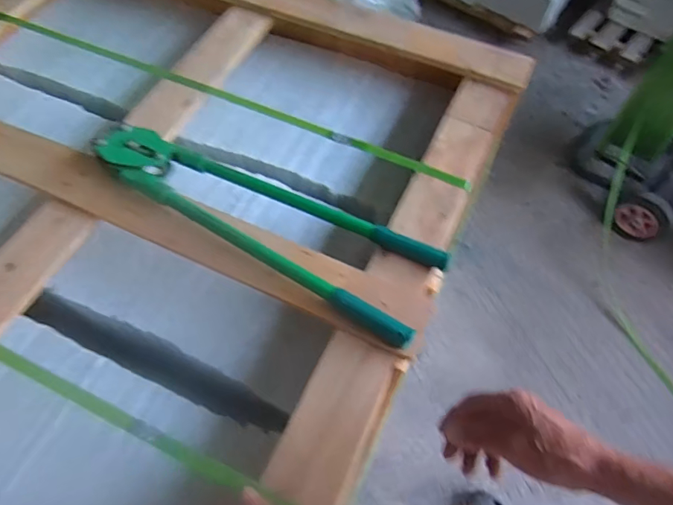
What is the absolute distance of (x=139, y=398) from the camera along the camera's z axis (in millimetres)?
593

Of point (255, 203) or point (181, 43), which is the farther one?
point (181, 43)

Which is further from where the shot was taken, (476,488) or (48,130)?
(476,488)

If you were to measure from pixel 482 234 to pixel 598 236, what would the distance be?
391mm

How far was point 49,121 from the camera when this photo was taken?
79.3cm

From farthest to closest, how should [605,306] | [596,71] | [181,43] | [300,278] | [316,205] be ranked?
1. [596,71]
2. [605,306]
3. [181,43]
4. [316,205]
5. [300,278]

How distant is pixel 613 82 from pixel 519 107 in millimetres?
706

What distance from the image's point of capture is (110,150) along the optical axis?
64.6cm

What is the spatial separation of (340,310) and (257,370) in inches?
6.45

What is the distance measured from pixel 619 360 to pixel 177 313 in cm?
133.0

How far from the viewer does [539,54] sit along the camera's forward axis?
215.0cm

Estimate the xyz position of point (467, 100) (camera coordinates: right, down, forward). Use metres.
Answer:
(0.215, -0.249, 0.753)

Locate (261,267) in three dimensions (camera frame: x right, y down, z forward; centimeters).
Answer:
(-9.6, 1.9, 59.3)

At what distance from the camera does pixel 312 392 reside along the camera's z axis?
51.6 cm

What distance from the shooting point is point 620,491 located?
14.02 inches

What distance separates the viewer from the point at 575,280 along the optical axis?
1511 mm

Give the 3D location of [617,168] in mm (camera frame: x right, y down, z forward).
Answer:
(853, -254, 1400)

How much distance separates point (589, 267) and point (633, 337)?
0.247 metres

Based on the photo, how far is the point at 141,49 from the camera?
938 millimetres

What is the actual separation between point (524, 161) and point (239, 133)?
126.7 cm

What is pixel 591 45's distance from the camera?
84.32 inches

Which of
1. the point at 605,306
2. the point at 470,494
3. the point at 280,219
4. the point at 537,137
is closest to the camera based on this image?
the point at 280,219

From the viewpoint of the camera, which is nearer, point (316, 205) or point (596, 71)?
point (316, 205)
